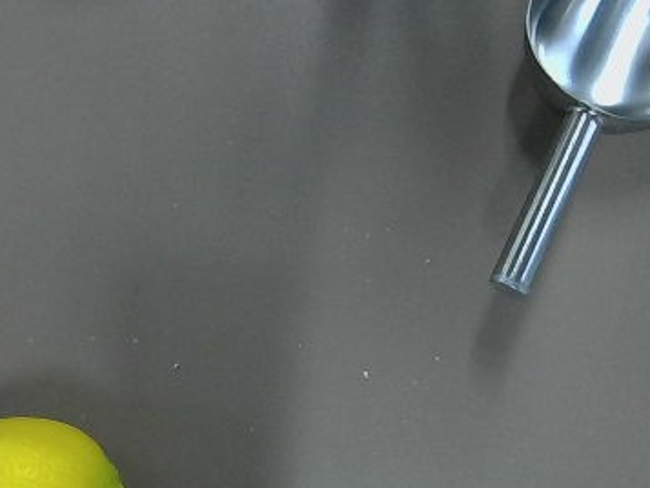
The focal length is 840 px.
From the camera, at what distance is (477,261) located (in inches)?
17.16

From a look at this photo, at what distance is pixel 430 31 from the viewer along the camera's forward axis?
449mm

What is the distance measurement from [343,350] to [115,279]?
0.124 m

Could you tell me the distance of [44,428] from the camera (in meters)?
0.398

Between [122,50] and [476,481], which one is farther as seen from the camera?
[122,50]

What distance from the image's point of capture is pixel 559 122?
441 millimetres

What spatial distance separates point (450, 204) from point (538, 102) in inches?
2.83

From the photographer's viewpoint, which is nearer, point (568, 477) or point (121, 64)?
point (568, 477)

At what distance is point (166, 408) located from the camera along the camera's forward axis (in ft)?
1.423

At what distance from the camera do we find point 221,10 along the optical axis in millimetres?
453

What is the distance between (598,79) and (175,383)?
0.262m

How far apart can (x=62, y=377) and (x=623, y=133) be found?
1.041 feet

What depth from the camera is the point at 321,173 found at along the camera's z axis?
44.3cm

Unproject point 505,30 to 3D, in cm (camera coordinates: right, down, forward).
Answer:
(9.7, -11.5, 44.7)

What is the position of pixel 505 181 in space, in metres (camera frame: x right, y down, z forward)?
(0.094, -0.033, 0.439)

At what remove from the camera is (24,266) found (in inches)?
17.43

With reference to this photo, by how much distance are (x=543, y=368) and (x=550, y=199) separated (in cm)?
9.5

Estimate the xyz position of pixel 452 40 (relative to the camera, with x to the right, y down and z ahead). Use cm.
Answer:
(6.8, -10.9, 44.8)

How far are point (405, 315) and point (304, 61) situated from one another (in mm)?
146

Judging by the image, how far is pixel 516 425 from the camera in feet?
1.403
